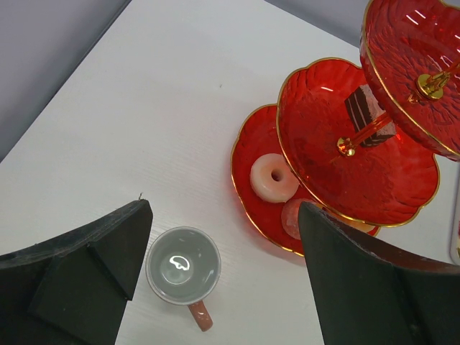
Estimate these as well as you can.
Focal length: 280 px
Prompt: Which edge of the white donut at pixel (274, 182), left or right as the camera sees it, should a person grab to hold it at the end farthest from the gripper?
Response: right

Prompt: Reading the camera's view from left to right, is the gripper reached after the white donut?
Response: no

